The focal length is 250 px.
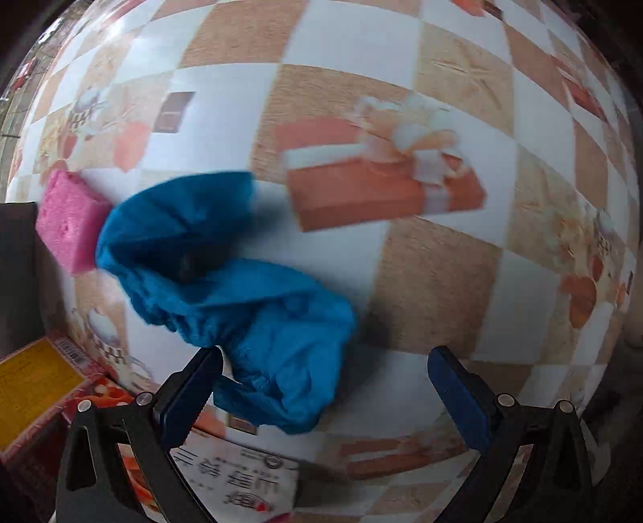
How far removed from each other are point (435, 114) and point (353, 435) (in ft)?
0.643

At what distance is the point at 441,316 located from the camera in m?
0.118

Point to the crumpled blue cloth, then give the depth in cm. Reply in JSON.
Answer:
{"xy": [225, 281], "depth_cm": 10.0}

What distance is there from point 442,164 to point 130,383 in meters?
0.266

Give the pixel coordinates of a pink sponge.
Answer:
(66, 223)

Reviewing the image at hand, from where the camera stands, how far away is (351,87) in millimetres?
99

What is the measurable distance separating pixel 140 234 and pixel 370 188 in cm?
10.3

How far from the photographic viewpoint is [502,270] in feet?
0.368

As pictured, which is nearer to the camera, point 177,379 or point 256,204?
point 177,379

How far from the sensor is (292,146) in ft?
0.352

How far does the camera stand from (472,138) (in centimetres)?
10.0

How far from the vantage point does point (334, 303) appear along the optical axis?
10.3cm

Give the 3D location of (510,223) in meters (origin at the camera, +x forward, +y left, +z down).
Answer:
(0.107, -0.103, -0.029)

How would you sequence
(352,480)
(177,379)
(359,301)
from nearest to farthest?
(177,379) → (359,301) → (352,480)

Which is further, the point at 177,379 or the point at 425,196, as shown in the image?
the point at 425,196

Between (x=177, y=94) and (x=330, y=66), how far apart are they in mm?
94

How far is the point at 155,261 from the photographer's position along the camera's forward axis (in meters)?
0.097

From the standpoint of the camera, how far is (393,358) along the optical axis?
4.89 inches

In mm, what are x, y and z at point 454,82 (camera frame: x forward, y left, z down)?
(93, -73, -108)
